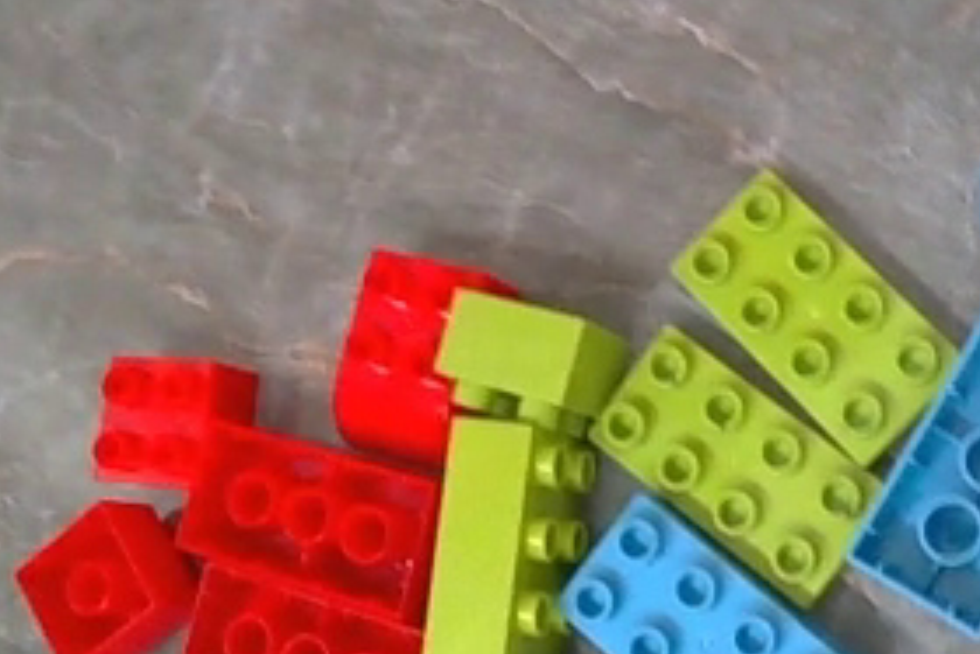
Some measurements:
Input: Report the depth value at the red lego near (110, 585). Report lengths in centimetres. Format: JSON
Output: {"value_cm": 33.0}
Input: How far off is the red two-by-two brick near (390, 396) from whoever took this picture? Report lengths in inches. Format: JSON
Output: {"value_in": 12.4}
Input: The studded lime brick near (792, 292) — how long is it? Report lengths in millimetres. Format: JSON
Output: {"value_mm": 62}
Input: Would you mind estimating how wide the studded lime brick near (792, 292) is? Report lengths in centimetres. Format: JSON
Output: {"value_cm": 3.0}
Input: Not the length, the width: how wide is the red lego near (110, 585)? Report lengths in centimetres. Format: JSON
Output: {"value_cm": 3.8}
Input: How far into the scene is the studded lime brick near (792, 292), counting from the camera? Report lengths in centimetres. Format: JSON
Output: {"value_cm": 30.0}
